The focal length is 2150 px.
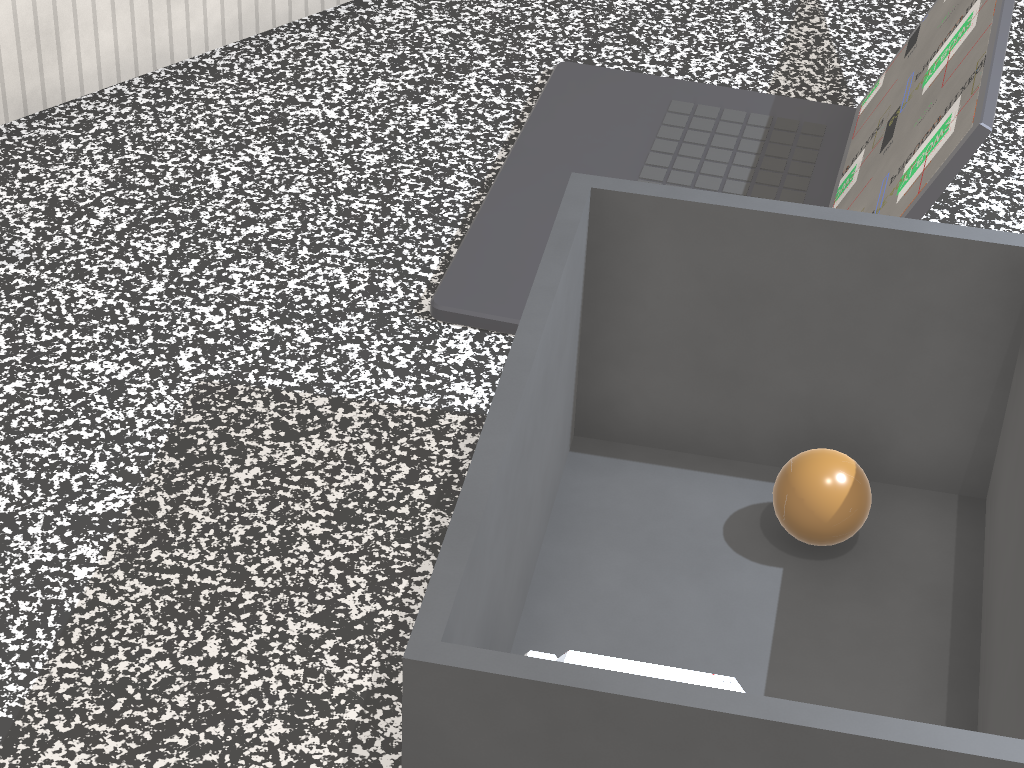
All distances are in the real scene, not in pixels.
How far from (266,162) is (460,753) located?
0.69 metres

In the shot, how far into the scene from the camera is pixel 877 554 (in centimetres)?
116.4

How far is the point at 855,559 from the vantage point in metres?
1.16

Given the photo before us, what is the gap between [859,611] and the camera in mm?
1127

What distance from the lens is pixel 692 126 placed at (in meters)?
1.51

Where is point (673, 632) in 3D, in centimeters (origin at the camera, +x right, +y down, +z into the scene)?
(8.3, 12.8, 110.9)

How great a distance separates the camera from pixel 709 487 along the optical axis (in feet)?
3.95

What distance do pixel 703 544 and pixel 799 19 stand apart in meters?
0.64

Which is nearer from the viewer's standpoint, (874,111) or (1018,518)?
(1018,518)

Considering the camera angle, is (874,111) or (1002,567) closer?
(1002,567)

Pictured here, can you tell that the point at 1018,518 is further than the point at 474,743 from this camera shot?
Yes

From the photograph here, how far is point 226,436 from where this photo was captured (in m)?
1.23

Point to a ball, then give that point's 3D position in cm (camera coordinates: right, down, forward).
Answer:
[822, 497], at (16.4, 6.0, 113.4)

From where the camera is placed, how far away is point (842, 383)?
117.9cm

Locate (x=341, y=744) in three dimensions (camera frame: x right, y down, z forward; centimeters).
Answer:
(-8.3, 17.4, 104.2)

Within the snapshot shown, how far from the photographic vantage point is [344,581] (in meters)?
1.14

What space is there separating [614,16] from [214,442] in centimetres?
59.6

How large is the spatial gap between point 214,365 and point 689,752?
1.721 feet
